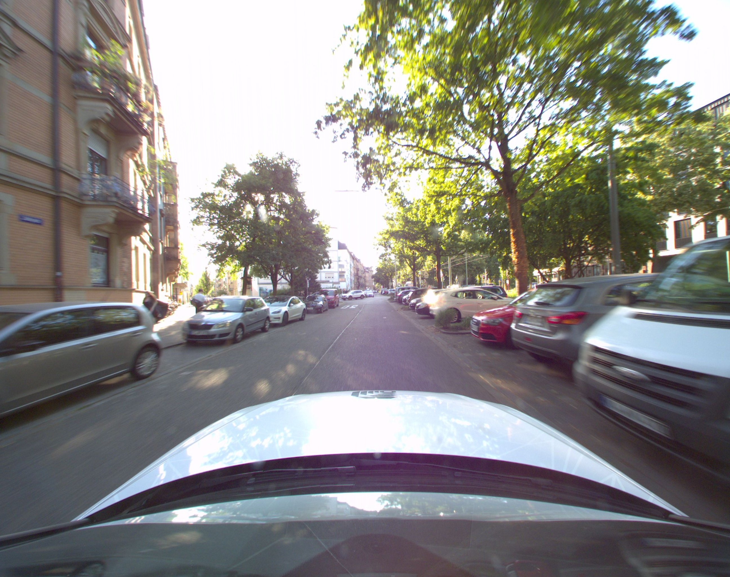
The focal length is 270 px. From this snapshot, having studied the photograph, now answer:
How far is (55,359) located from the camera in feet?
12.1

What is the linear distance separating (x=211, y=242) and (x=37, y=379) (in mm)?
20217

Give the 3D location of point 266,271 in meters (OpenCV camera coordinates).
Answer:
(-14.23, -2.11, 37.56)

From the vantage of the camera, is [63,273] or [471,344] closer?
[471,344]

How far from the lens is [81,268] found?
9.15 metres

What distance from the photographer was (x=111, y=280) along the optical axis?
35.3ft

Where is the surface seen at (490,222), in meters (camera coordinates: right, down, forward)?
(7.37, -3.86, 16.76)

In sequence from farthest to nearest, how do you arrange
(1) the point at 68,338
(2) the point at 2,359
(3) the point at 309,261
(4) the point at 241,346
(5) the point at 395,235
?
(3) the point at 309,261
(5) the point at 395,235
(4) the point at 241,346
(1) the point at 68,338
(2) the point at 2,359

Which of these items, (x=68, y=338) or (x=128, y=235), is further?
(x=128, y=235)

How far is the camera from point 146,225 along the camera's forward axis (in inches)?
451

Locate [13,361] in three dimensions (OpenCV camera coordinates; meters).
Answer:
(-4.29, 0.89, 3.28)

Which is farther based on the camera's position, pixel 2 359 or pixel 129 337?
pixel 129 337

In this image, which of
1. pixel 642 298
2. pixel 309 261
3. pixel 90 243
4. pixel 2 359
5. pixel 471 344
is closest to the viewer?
pixel 642 298

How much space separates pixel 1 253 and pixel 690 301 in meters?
13.4

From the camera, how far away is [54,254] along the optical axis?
8.35m

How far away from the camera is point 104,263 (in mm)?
10685

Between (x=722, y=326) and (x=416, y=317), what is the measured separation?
1330 centimetres

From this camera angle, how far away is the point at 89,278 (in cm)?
948

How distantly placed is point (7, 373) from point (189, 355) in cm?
382

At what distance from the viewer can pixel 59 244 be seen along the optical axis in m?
8.39

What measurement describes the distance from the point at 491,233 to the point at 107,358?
18.3 metres

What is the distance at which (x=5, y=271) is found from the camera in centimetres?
723

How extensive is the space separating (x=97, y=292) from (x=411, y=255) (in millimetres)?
28195
